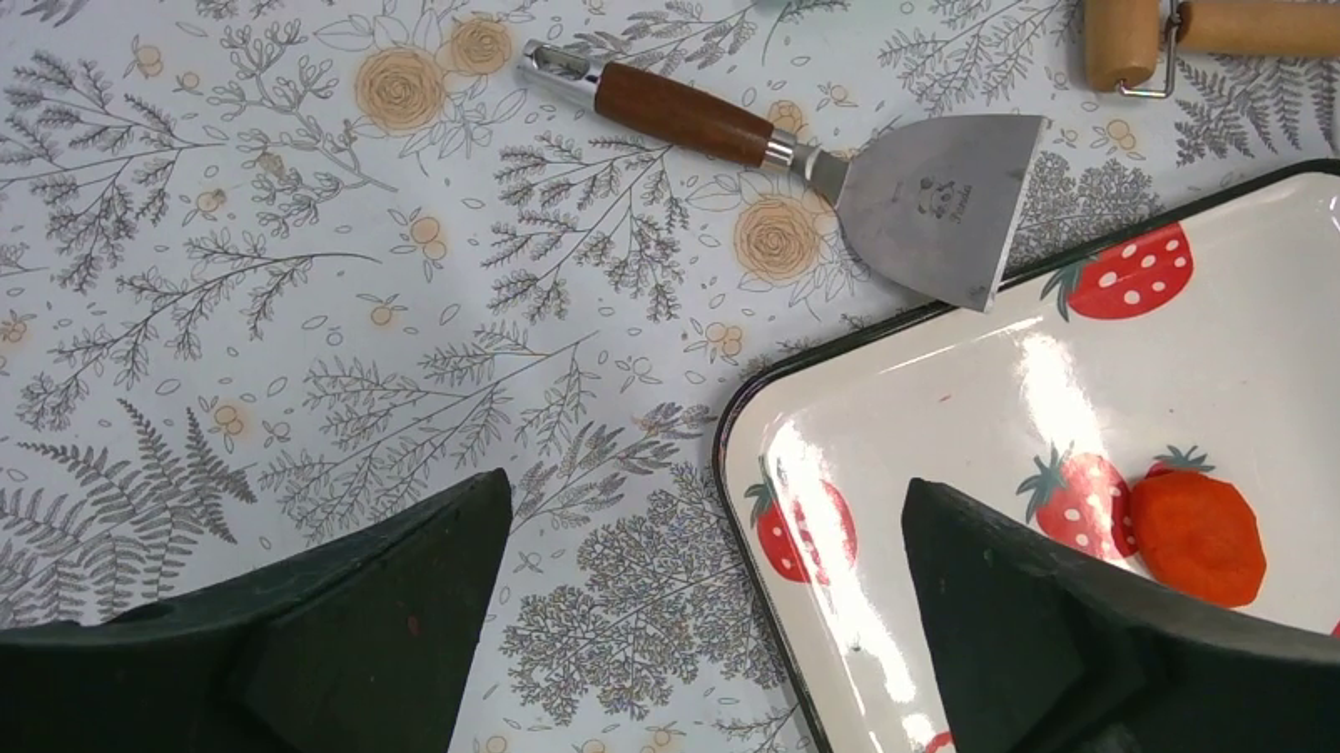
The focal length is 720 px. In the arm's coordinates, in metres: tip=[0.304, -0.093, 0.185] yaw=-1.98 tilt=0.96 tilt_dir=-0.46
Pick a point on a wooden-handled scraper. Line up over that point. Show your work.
Wooden-handled scraper: at (936, 201)
Where the gripper would land: (674, 484)
Offset right in the image: about 0.114 m
Offset up in the image: about 0.125 m
Image right, in the arm's axes = (cos(yaw), sin(yaw)) = (cos(-1.98), sin(-1.98)) = (-0.398, -0.917)
Image up, in the arm's axes = (-sin(yaw), cos(yaw)) = (0.917, -0.398)
Move = offset right * image right + offset up * image up = 0.114 * (-0.398, -0.917) + 0.125 * (0.917, -0.398) = (0.069, -0.154) m
New position = tip + move = (0.304, -0.093) + (0.069, -0.154) = (0.373, -0.247) m
Length of the move = sqrt(0.069^2 + (-0.154)^2) = 0.169 m
Lined up before moving (within 0.02 m)? 0.169 >= 0.02, so no
